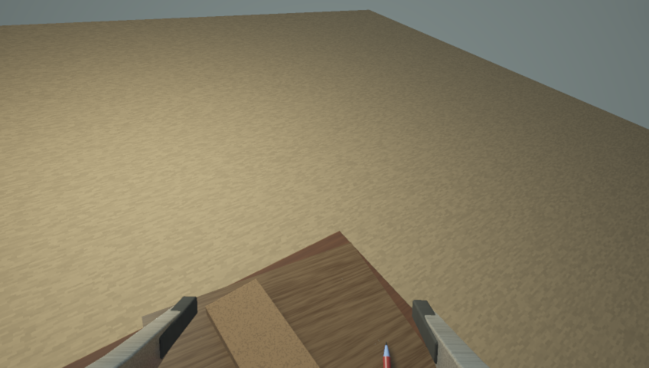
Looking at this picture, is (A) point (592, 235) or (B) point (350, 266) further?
(A) point (592, 235)

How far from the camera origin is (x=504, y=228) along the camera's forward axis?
1953 mm

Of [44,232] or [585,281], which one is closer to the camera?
[44,232]

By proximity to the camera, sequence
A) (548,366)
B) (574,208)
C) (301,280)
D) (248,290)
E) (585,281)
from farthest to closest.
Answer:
(574,208) → (585,281) → (548,366) → (301,280) → (248,290)

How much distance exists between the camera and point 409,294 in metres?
1.522

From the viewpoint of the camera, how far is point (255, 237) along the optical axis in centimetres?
165.6

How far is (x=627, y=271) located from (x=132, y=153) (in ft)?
9.559

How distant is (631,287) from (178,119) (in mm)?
2901

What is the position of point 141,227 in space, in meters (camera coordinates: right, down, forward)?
(-0.890, 0.210, 1.610)

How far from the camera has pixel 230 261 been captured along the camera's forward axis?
1.529 meters

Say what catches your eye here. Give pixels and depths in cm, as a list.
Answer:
- box (256, 330): 42.8 cm

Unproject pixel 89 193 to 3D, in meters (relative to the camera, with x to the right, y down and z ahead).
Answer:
(-1.223, 0.050, 1.730)

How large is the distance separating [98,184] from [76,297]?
696 millimetres

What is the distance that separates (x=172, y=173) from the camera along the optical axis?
6.329 feet

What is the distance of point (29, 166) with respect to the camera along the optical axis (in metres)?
1.819

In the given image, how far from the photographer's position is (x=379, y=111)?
287.6 centimetres

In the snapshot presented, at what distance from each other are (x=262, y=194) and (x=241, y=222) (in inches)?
9.47

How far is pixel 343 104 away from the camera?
2885 millimetres
